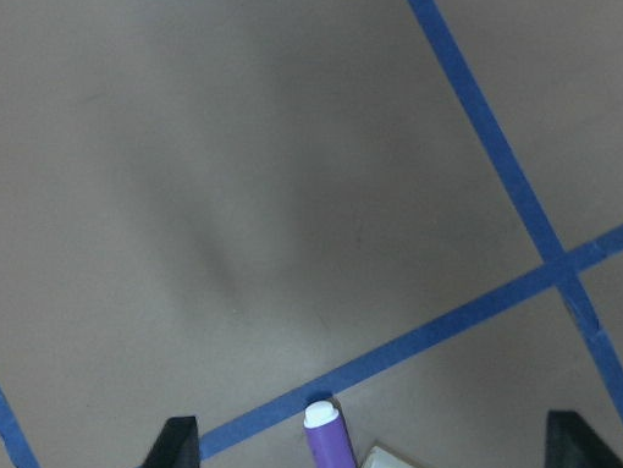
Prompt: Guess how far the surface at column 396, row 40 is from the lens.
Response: 9.4 inches

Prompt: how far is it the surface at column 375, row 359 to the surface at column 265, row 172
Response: 3.7 inches

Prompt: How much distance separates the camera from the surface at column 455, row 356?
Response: 9.5 inches

